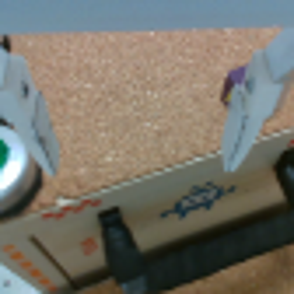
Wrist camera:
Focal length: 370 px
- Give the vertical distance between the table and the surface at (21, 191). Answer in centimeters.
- 1.7 cm.
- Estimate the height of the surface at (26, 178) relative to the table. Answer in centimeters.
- 1.9 cm.
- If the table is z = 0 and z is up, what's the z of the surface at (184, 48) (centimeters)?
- 0.0 cm.
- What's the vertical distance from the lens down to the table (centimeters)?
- 26.9 cm.
